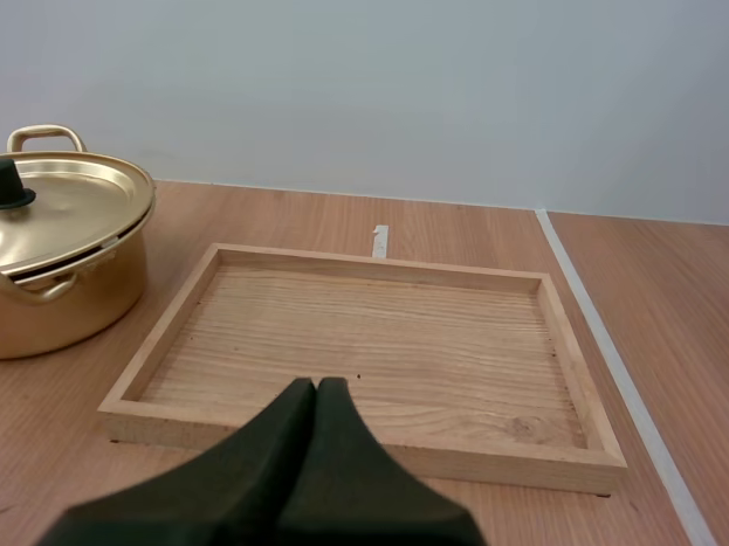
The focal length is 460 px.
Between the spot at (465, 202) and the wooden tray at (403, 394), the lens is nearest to the wooden tray at (403, 394).
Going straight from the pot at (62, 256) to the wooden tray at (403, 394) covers 0.20 meters.
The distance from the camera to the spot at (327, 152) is 0.46 meters.
